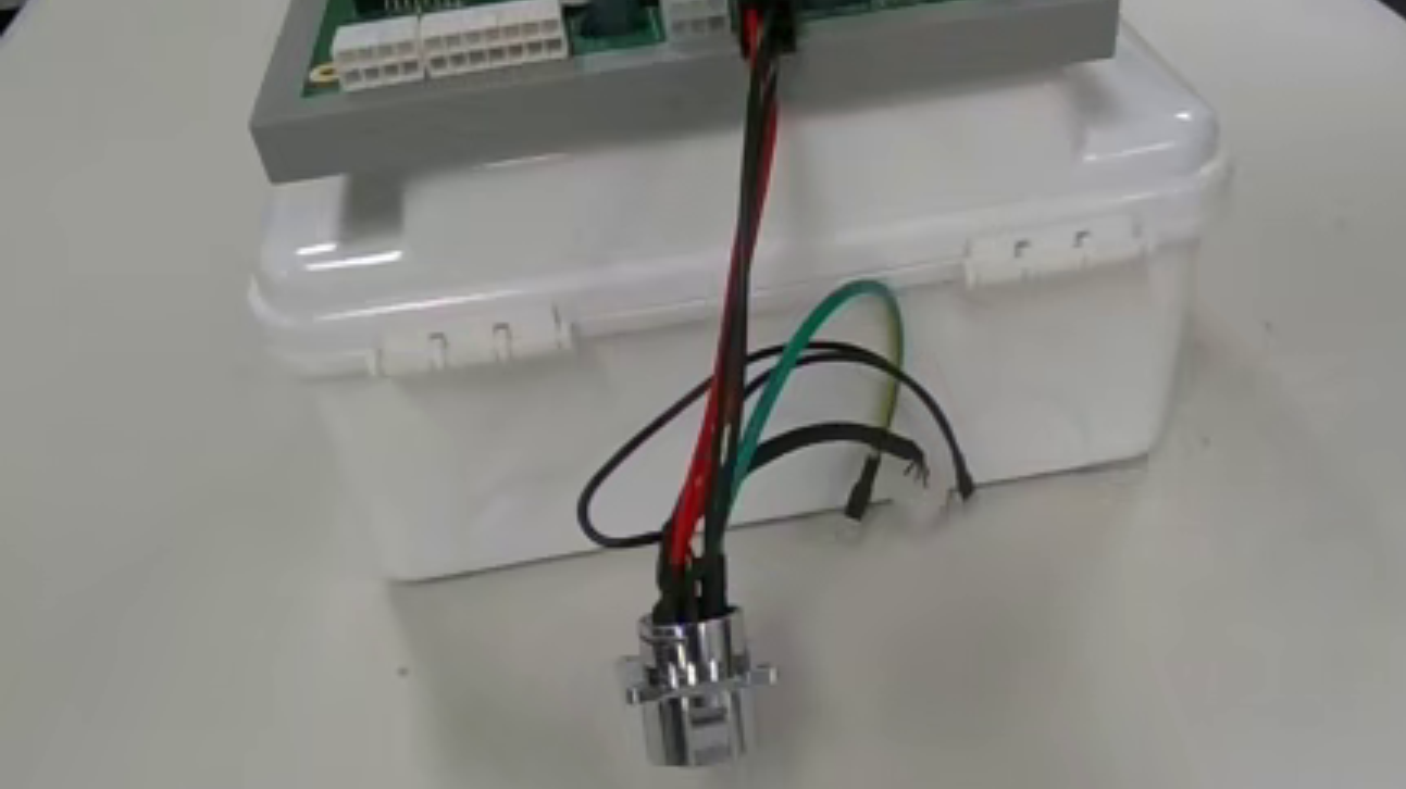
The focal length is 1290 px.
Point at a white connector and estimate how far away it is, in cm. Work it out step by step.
Pixel: (686, 8)
Opposite edges: (660, 14), (728, 4)
Size in the image = sqrt((728 - 660)^2 + (14 - 4)^2) = 69 px
Real size ≈ 1.5 cm
Distance = focal length * real size / size in the image = 1290 * 1.5 / 69 = 28.0 cm
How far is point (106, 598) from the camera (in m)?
0.382
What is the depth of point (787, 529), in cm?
38.5
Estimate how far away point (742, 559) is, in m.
0.377
